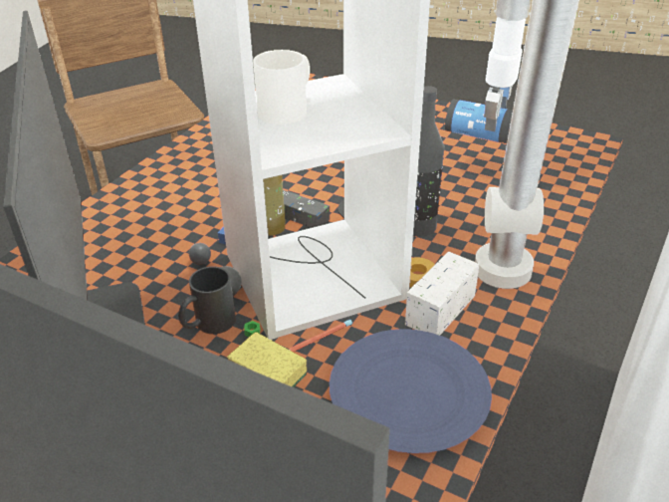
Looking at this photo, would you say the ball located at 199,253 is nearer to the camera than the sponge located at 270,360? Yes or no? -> no
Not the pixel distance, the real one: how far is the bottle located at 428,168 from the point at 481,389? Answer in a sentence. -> It's about 44.1 centimeters.
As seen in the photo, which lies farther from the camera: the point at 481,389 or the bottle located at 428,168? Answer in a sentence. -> My answer is the bottle located at 428,168.
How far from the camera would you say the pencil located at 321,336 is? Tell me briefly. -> Around 116.6 centimeters.
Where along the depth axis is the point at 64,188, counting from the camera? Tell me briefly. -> Somewhere near 112.9 centimeters.
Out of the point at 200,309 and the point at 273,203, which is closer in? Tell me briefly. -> Going with the point at 200,309.
